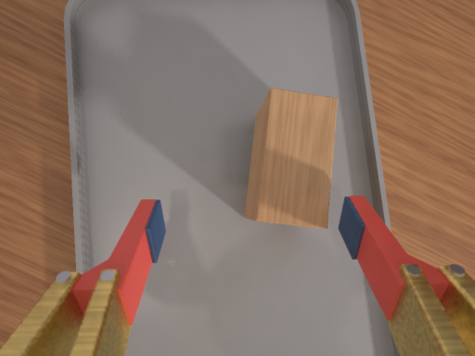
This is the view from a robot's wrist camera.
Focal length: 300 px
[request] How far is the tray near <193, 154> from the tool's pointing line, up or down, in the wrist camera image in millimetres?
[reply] 5 mm up
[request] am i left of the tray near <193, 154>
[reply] no
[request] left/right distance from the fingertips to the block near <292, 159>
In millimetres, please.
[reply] 21 mm to the right
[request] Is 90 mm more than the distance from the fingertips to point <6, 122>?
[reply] no
